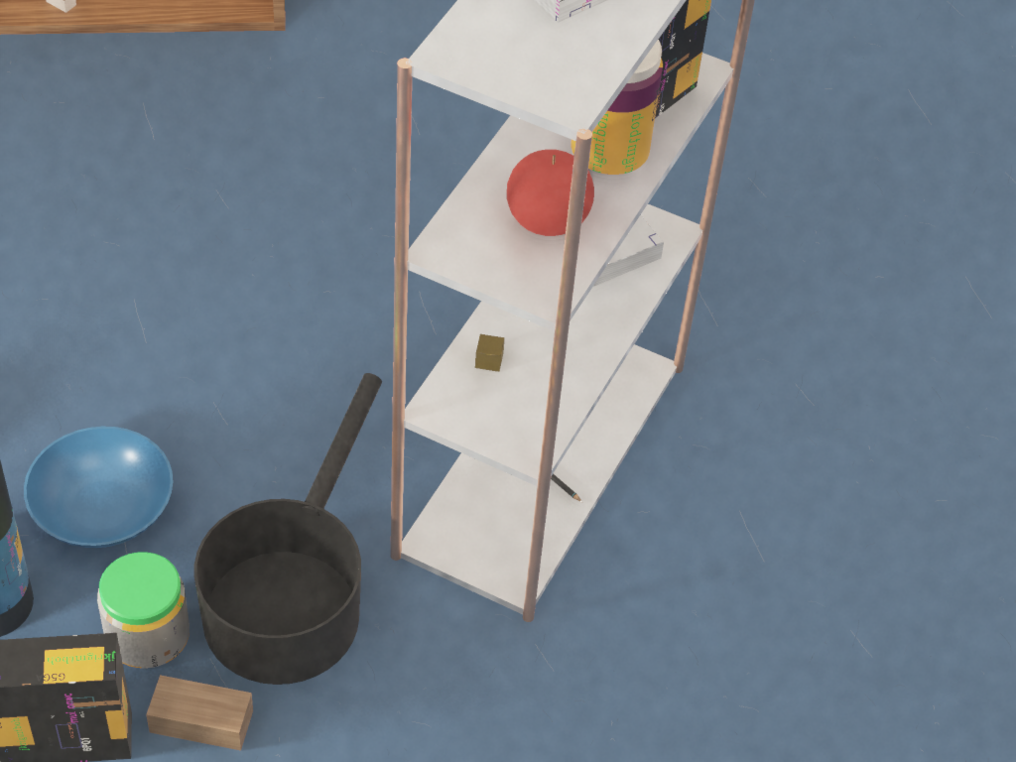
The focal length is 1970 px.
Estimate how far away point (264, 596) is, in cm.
209.1
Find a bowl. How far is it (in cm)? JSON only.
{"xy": [98, 486], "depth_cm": 216.8}
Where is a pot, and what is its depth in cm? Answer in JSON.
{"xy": [285, 574], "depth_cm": 210.9}
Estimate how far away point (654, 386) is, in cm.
229.2
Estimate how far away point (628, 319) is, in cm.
204.6
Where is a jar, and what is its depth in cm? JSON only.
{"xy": [144, 608], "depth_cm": 196.6}
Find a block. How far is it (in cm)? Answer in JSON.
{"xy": [199, 712], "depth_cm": 196.3}
